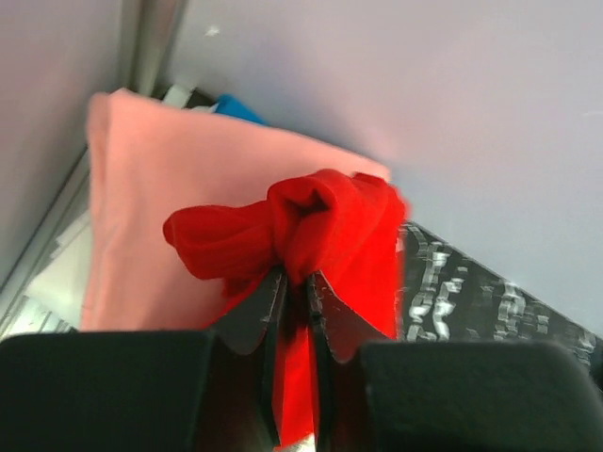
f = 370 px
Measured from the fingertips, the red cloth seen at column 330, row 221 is 33 millimeters away.
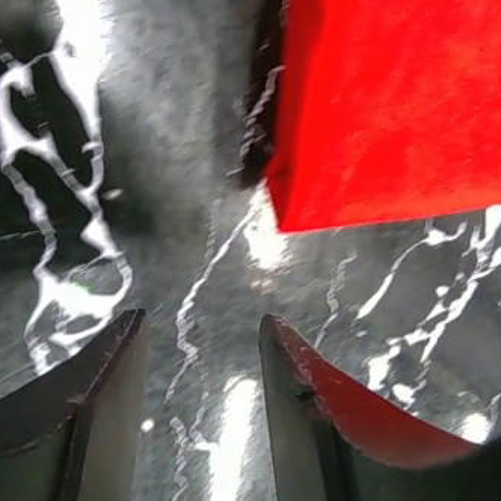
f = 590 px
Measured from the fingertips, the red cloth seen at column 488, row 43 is 110 millimeters away.
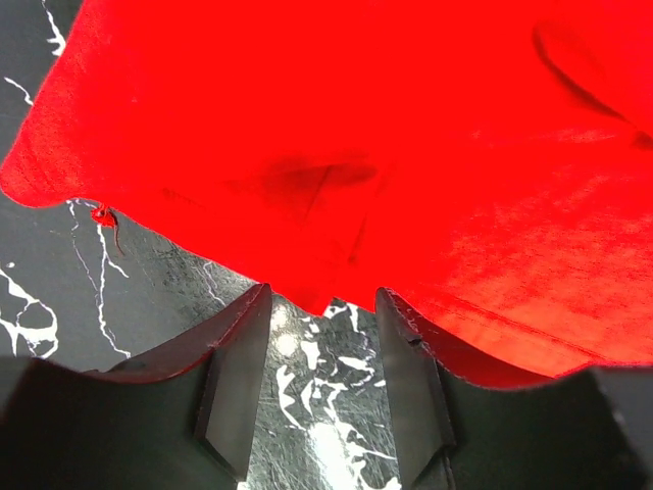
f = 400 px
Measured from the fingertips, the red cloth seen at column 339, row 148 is 56 millimeters away.
